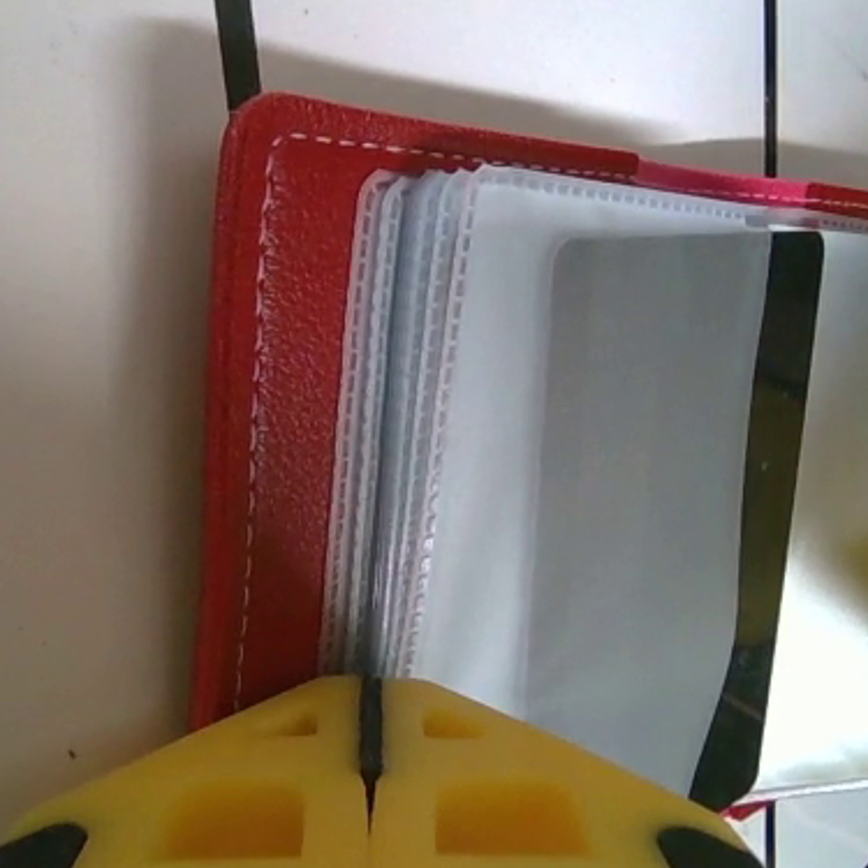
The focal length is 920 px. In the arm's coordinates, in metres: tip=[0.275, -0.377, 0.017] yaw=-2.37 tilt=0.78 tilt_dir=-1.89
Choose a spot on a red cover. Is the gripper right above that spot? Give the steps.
Red cover: at (302, 156)
Going straight down, the gripper lands at: (319, 697)
Offset right in the picture: about -0.009 m
Offset up in the picture: about 0.056 m
Picture right, in the arm's axes = (cos(yaw), sin(yaw)) = (cos(-2.37), sin(-2.37)) = (-0.717, -0.697)
Picture up, in the arm's axes = (-sin(yaw), cos(yaw)) = (0.697, -0.717)
Move = offset right * picture right + offset up * picture up = -0.009 * (-0.717, -0.697) + 0.056 * (0.697, -0.717) = (0.045, -0.034) m
Goal = tip + move = (0.275, -0.377) + (0.045, -0.034) = (0.320, -0.411) m
Length of the move = sqrt(0.045^2 + (-0.034)^2) = 0.056 m
Lined up (within 0.02 m)? 0.056 >= 0.02, so no
